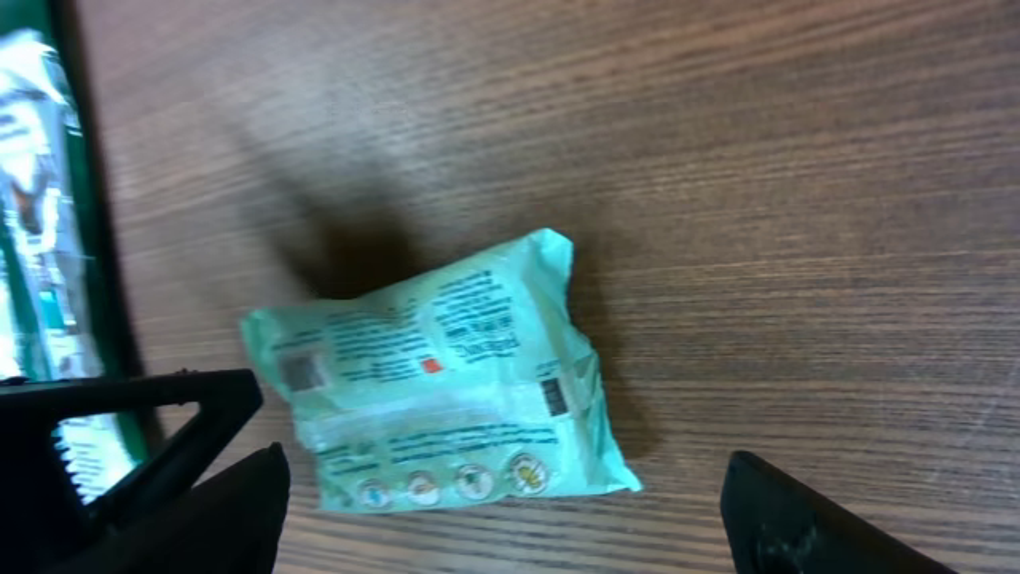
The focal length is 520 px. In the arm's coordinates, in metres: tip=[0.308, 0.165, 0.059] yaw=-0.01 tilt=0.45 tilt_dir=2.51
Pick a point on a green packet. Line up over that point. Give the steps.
Green packet: at (434, 375)
Going straight down, the gripper lands at: (576, 380)
Gap right in the picture ≈ -0.043 m
Gap up in the picture ≈ -0.003 m
Picture right, in the arm's axes = (cos(yaw), sin(yaw)) = (cos(-0.01), sin(-0.01)) = (1.000, -0.010)
Picture up, in the arm's axes = (-sin(yaw), cos(yaw)) = (0.010, 1.000)
Move = gap right · picture right + gap up · picture up = -0.043 · (1.000, -0.010) + (-0.003) · (0.010, 1.000) = (-0.043, -0.003) m
New position = tip + move = (0.308, 0.165) + (-0.043, -0.003) = (0.265, 0.162) m
Distance to move = √((-0.043)² + (-0.003)²) = 0.043 m
Already lined up (within 0.02 m)? 0.043 ≥ 0.02, so no
